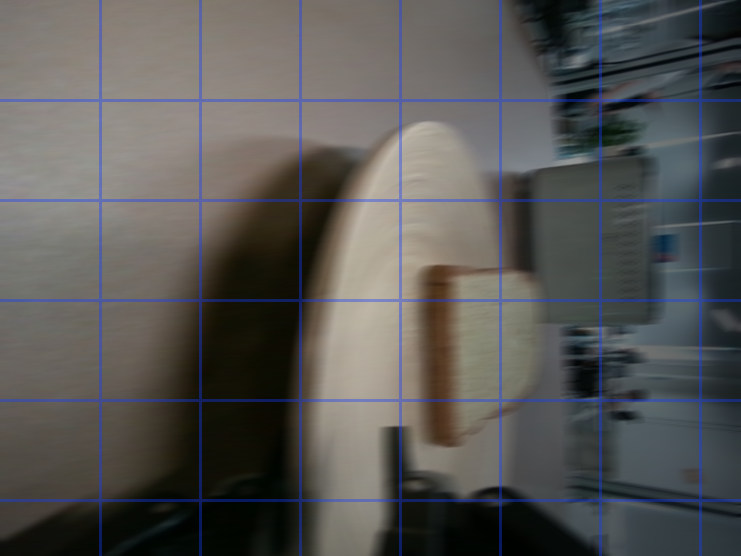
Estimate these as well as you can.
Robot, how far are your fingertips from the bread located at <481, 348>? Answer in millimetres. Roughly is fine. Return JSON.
{"answer_mm": 146}
